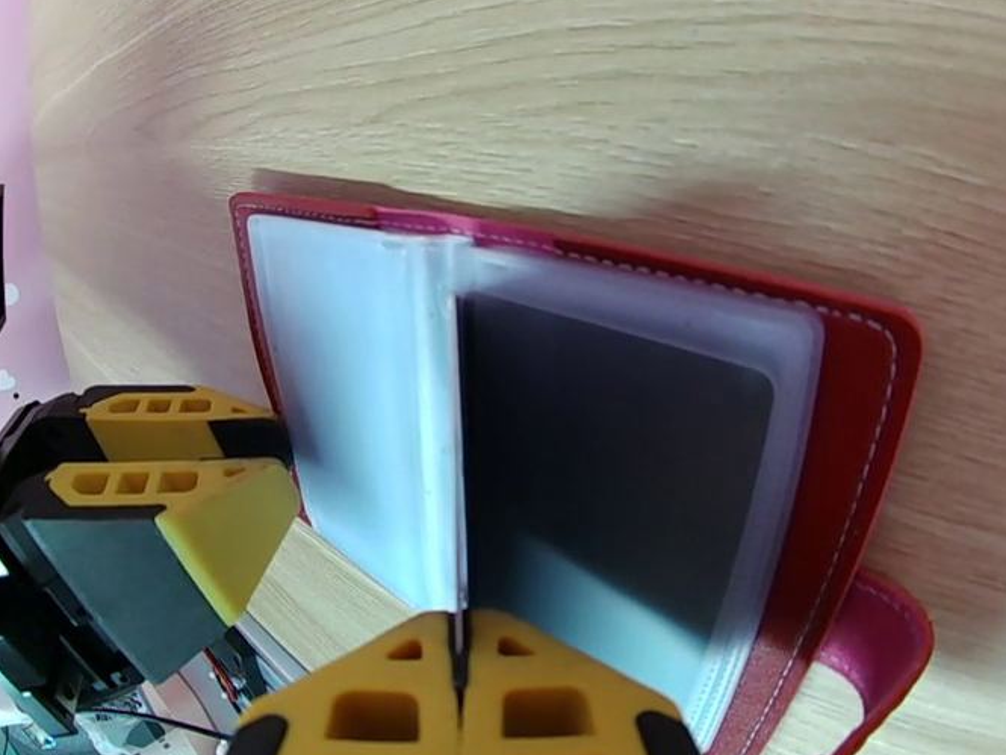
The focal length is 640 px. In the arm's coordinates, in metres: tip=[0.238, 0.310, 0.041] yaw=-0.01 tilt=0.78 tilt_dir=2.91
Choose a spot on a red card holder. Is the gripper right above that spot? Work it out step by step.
Red card holder: at (834, 615)
Where the gripper would land: (571, 560)
Gap right in the image: about 0.048 m
Gap up in the image: about 0.009 m (measured in the arm's xy plane; from this camera angle, the point appears below the landing spot)
Image right, in the arm's axes = (cos(yaw), sin(yaw)) = (cos(-0.01), sin(-0.01)) = (1.000, -0.010)
Image up, in the arm's axes = (-sin(yaw), cos(yaw)) = (0.010, 1.000)
Move = gap right * image right + gap up * image up = 0.048 * (1.000, -0.010) + 0.009 * (0.010, 1.000) = (0.048, 0.009) m
Goal = tip + move = (0.238, 0.310) + (0.048, 0.009) = (0.286, 0.319) m
Length of the move = sqrt(0.048^2 + 0.009^2) = 0.049 m
Lined up (within 0.02 m)? 0.049 >= 0.02, so no
